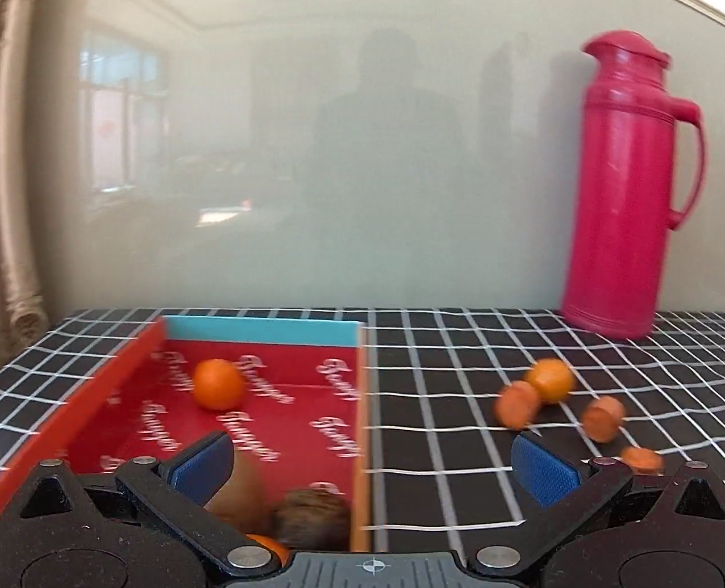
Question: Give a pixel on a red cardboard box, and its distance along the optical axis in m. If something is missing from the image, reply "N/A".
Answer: (90, 394), 0.216 meters

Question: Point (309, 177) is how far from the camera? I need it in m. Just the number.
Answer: 0.524

